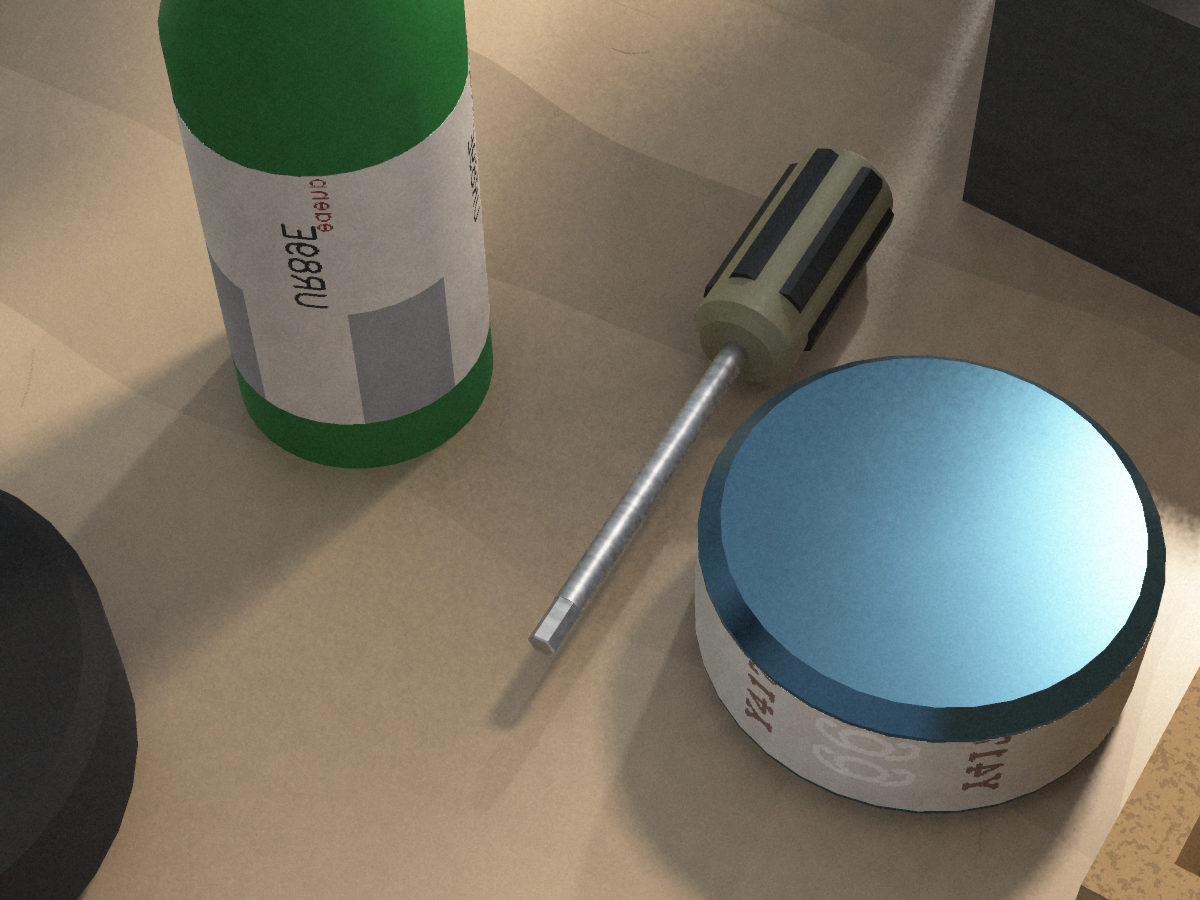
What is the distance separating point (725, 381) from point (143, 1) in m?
0.19

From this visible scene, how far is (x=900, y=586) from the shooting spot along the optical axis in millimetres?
400

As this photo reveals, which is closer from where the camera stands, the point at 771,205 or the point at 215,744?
the point at 215,744

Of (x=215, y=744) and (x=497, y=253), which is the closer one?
(x=215, y=744)

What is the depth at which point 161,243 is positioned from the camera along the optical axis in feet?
1.64

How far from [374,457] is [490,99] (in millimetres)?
108

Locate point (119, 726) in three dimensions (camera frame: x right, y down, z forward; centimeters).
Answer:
(-8.6, 4.9, 40.3)

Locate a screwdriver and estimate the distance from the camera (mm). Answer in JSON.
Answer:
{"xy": [750, 330], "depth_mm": 455}

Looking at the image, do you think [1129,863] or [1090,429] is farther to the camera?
[1090,429]

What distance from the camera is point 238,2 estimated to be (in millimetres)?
374

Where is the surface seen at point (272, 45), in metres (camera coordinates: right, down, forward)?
(-0.054, -0.067, 0.375)

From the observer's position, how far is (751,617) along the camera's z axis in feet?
1.30

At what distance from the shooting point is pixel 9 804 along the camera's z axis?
1.237 feet

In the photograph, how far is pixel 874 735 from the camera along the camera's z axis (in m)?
0.39

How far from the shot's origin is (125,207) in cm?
50.5

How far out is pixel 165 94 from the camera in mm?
527

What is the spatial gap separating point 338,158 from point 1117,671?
16.2 centimetres

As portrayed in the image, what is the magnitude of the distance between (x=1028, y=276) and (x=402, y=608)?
0.16 m
